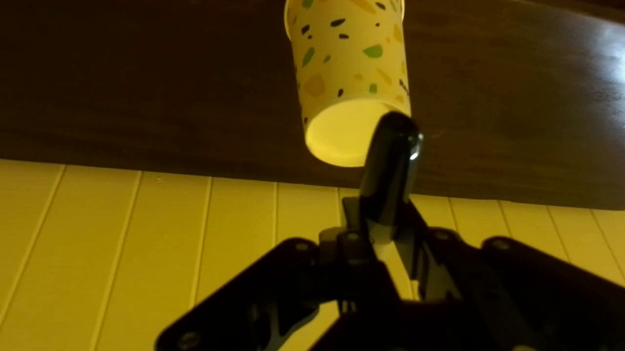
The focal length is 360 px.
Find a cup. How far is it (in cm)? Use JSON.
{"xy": [345, 32], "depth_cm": 19.2}
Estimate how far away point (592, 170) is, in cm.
44.3
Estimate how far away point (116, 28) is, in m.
0.259
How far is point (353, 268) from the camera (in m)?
0.101
